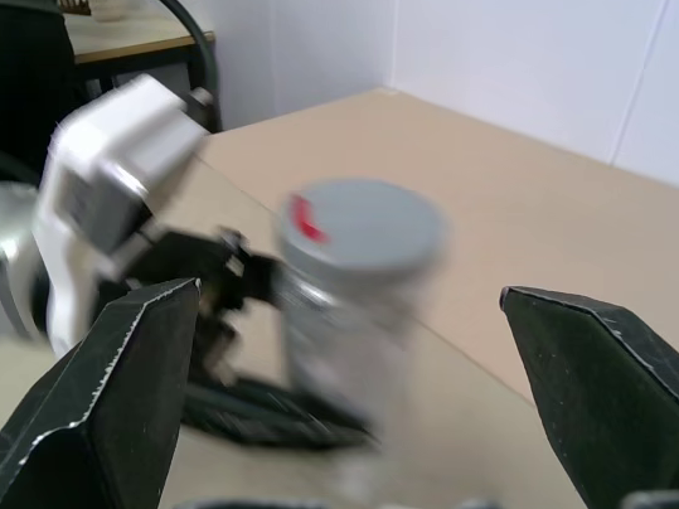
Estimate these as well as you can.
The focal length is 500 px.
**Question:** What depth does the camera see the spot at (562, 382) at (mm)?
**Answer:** 84 mm

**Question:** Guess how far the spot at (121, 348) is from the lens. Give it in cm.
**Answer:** 6.6 cm

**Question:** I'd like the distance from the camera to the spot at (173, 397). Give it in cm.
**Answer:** 8.3 cm

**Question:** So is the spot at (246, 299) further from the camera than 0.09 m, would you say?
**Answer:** yes

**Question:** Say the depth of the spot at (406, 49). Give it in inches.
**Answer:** 33.2 in

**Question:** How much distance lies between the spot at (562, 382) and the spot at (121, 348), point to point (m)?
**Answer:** 0.070 m

